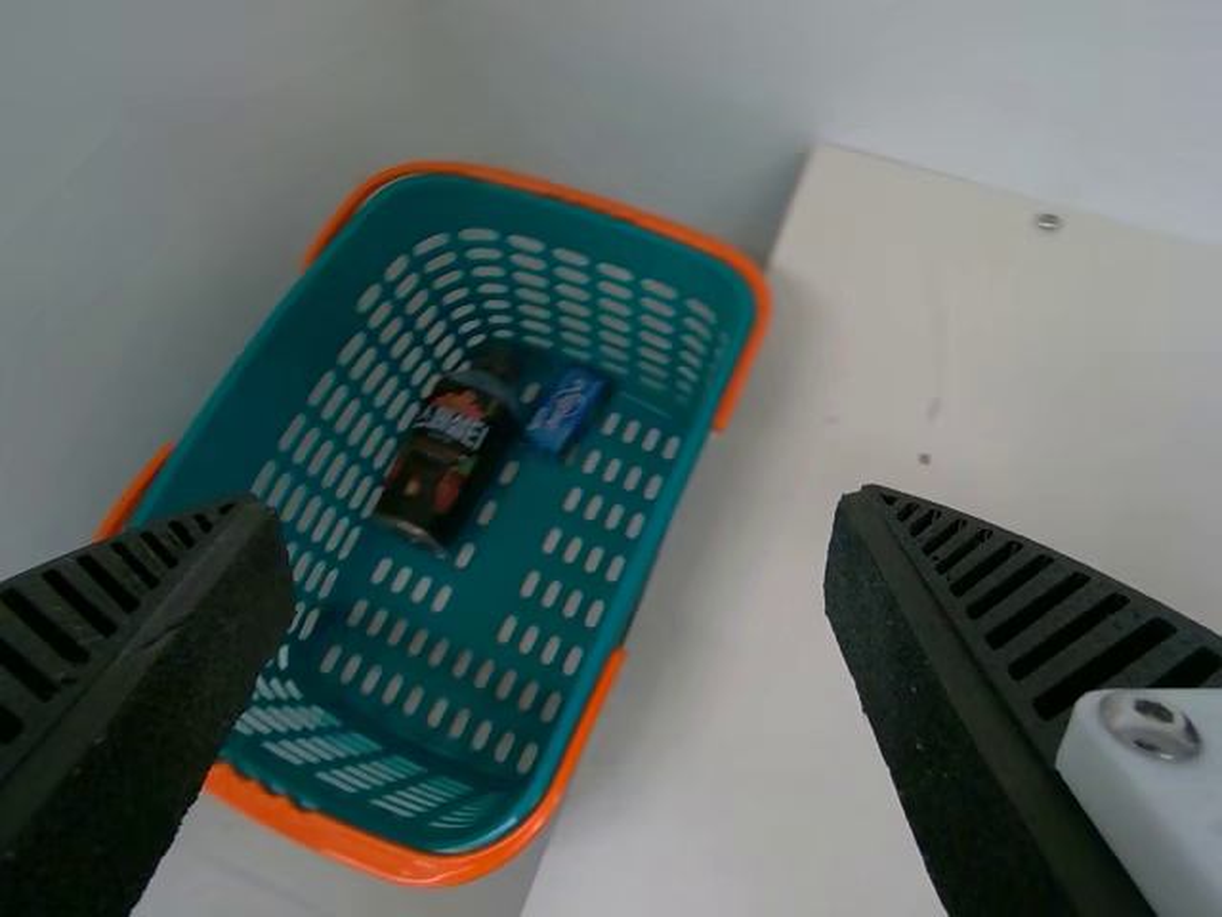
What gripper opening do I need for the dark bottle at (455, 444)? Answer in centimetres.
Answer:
7.1
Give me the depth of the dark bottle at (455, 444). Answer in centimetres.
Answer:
54.5
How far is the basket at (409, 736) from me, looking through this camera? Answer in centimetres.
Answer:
52.0
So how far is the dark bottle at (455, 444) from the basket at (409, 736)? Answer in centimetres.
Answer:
20.8
